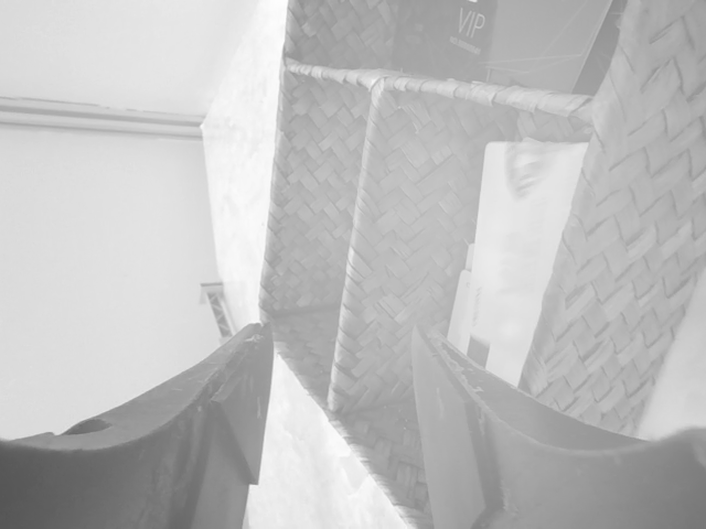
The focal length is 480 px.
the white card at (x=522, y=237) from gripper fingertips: 9.1 cm.
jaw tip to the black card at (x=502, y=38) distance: 15.0 cm.
